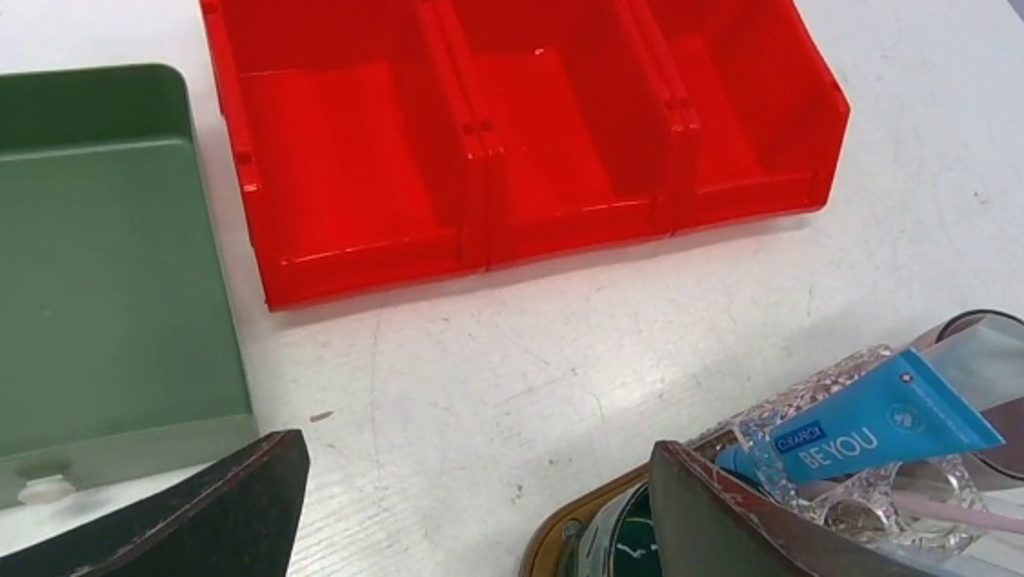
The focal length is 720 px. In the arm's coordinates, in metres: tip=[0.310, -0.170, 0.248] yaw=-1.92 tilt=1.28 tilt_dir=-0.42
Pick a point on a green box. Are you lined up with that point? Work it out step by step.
Green box: pixel (66, 272)
Spot straight below the gripper: (382, 574)
Offset right in the image ≈ -0.177 m
Offset up in the image ≈ 0.145 m
Image right, in the arm's axes = (cos(yaw), sin(yaw)) = (cos(-1.92), sin(-1.92)) = (-0.342, -0.940)
Image up, in the arm's axes = (-sin(yaw), cos(yaw)) = (0.940, -0.342)
Move = offset right · image right + offset up · image up = -0.177 · (-0.342, -0.940) + 0.145 · (0.940, -0.342) = (0.197, 0.117) m
New position = tip + move = (0.310, -0.170) + (0.197, 0.117) = (0.507, -0.053) m
Length of the move = √(0.197² + 0.117²) = 0.229 m
Lined up (within 0.02 m)? 0.229 ≥ 0.02, so no
